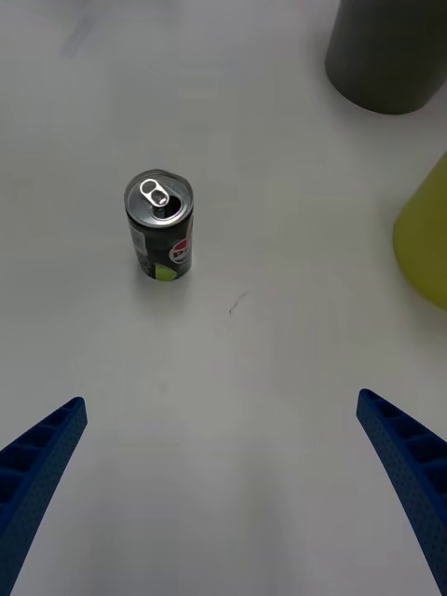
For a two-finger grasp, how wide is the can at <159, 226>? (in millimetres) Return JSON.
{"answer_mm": 47}
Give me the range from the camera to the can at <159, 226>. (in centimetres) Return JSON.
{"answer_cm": 26.5}
